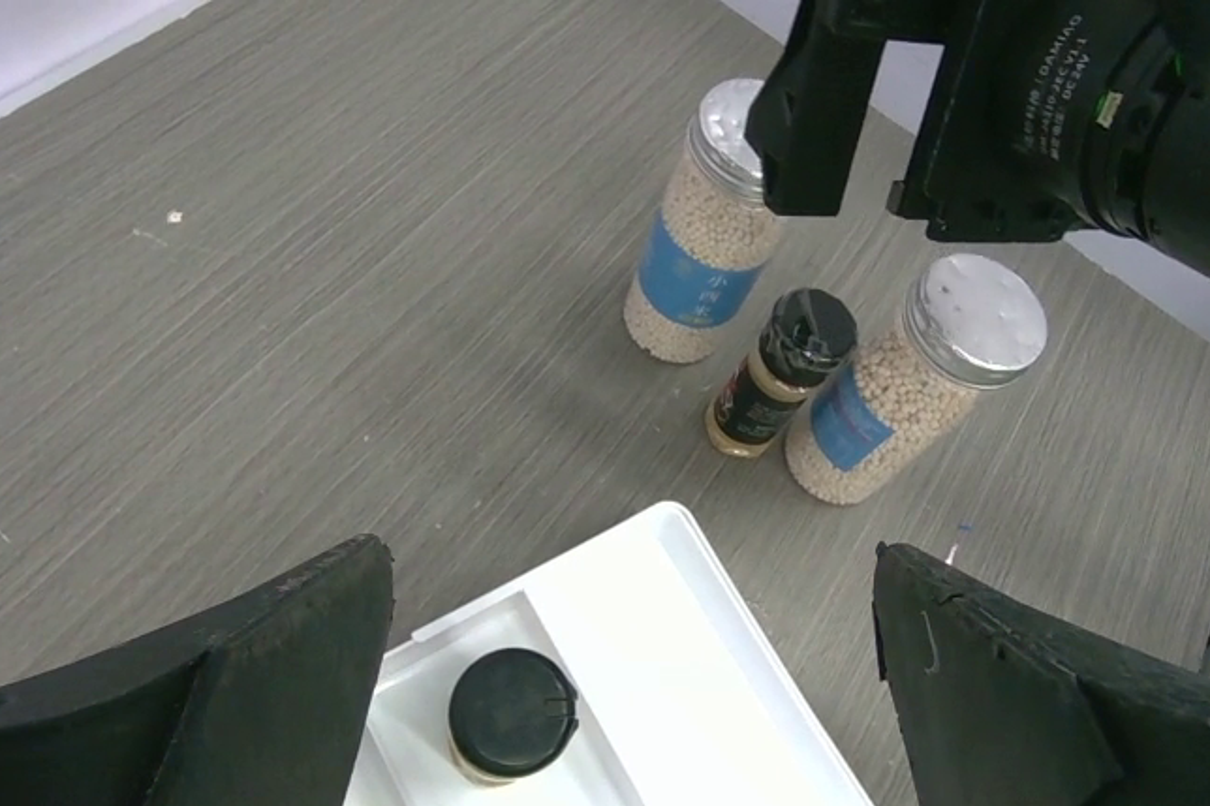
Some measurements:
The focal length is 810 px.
est. distance the tray at <696, 803> to the tiny dark black-capped bottle at <801, 352>: 21cm
the tiny dark black-capped bottle at <801, 352> span across: 3cm
